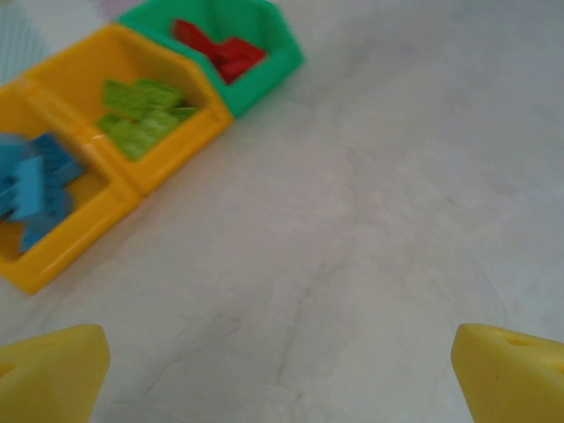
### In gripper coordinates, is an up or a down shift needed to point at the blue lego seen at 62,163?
Move down.

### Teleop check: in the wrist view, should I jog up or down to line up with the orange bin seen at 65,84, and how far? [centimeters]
Looks like 3.5 centimeters up.

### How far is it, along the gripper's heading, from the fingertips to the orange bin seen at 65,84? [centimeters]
Approximately 32.6 centimeters.

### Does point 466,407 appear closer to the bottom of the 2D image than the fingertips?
Yes.

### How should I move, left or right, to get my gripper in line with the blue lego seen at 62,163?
I'm going with left.

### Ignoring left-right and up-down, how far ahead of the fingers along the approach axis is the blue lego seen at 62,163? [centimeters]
Close to 26.9 centimeters.

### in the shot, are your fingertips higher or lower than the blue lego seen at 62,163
In the shot, the fingertips appear lower than the blue lego seen at 62,163.

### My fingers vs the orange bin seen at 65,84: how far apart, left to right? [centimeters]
Maybe 22.8 centimeters left.

